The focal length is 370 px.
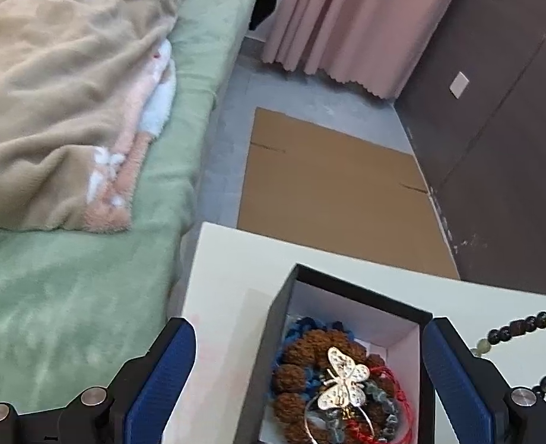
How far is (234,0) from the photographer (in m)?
0.794

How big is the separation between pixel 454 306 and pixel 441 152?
1098mm

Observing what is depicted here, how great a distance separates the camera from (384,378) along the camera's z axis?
220 millimetres

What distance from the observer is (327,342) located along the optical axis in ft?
0.733

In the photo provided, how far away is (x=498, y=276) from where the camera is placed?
2.829ft

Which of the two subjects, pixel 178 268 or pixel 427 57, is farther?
pixel 427 57

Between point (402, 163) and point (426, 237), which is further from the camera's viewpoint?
point (402, 163)

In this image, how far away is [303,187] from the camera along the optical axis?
3.566 ft

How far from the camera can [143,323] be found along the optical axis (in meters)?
0.236

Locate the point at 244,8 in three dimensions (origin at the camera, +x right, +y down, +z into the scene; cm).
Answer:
(-8.2, -52.8, 79.4)

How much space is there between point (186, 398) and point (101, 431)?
0.152 meters

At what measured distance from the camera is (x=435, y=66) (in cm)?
138.9

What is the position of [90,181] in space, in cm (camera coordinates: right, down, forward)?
(-14.1, -3.0, 25.5)

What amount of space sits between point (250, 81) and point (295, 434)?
4.745 ft

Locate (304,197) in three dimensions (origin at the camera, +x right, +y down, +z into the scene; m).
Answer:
(0.090, -0.070, 1.059)

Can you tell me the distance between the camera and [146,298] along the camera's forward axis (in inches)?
9.82

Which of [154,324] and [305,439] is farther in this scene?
[154,324]

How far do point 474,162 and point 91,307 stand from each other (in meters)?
1.169

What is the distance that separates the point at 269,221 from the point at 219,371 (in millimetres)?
739

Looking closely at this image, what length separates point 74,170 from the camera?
254mm

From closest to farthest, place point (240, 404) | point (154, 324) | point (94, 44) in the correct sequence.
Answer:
point (240, 404) → point (154, 324) → point (94, 44)

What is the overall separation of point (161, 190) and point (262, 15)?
1098mm

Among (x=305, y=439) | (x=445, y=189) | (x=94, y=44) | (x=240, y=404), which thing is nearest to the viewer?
(x=305, y=439)
